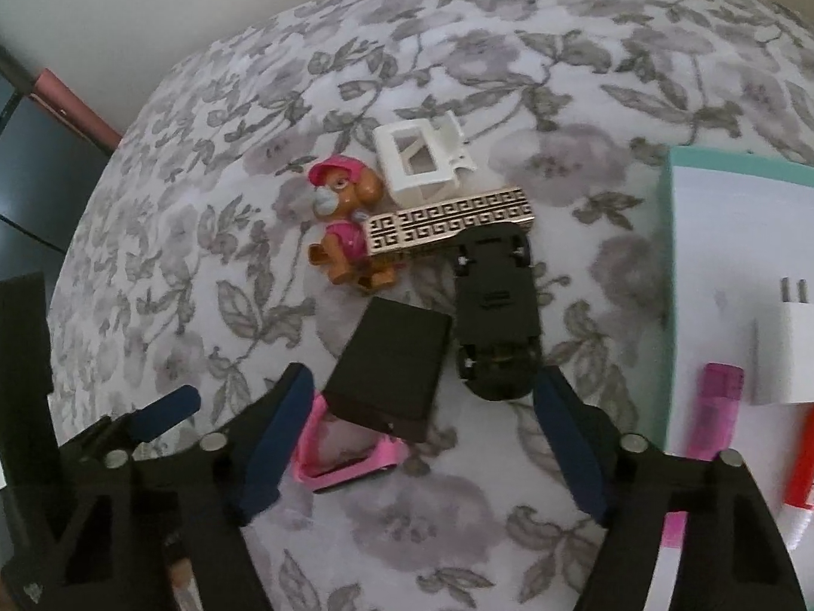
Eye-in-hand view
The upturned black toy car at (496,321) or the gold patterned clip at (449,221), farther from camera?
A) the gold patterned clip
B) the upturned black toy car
A
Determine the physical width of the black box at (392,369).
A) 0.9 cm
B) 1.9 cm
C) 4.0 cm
C
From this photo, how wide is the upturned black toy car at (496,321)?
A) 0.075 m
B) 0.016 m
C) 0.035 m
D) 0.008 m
C
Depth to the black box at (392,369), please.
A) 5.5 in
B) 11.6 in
A
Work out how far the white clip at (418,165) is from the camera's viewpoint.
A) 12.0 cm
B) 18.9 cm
B
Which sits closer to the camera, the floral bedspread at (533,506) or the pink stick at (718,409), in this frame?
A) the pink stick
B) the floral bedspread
A
